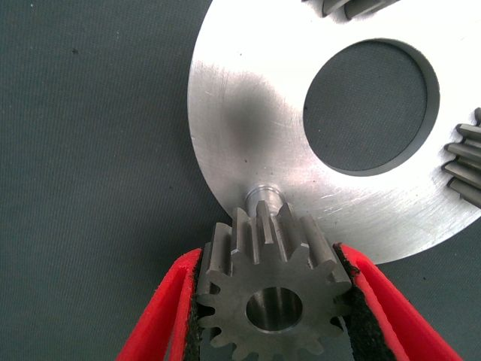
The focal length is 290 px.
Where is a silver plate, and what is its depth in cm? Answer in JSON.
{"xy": [261, 52], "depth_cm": 9.8}
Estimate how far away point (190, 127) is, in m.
0.106
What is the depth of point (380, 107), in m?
0.110
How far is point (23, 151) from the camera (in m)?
0.118
